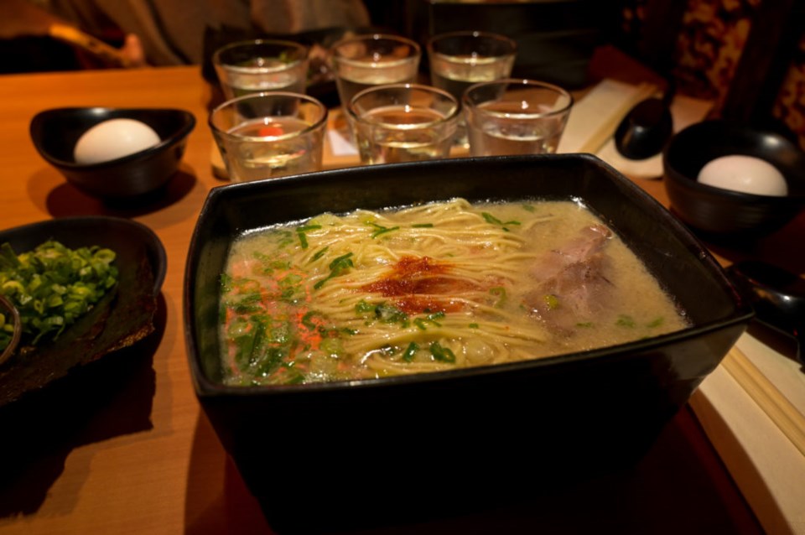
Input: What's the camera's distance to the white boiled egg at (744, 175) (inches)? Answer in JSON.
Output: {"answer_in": 15.4}
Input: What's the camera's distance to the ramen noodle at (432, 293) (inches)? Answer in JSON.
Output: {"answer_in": 11.4}
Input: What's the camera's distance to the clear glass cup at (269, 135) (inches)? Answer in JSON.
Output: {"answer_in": 16.3}
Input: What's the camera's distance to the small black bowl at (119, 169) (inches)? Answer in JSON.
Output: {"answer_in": 16.0}
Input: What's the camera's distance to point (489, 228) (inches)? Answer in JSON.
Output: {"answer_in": 12.8}
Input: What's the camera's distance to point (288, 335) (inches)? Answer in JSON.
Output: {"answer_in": 10.7}
